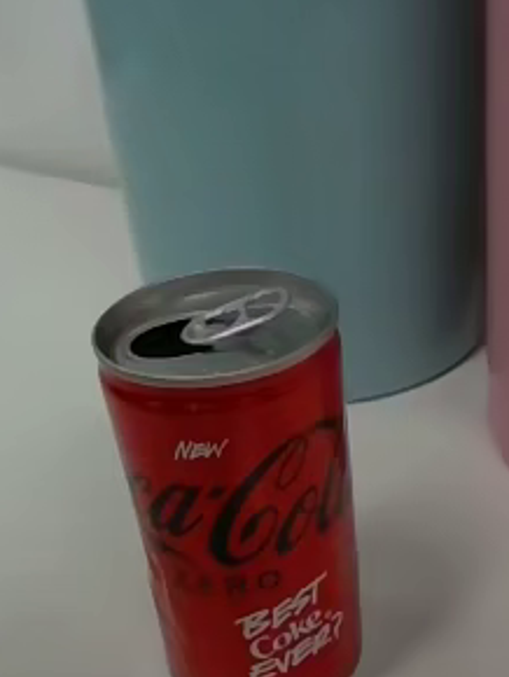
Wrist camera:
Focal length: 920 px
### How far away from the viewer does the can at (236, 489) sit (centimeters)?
About 18.4 centimeters from the camera.

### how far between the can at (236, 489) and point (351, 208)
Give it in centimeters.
Around 15.7 centimeters, point to point.

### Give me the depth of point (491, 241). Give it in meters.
Looks like 0.290 meters.

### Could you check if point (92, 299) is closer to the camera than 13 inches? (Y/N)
N

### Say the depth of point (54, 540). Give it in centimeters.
It's about 29.9 centimeters away.

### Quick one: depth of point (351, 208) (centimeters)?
It's roughly 31.8 centimeters from the lens.

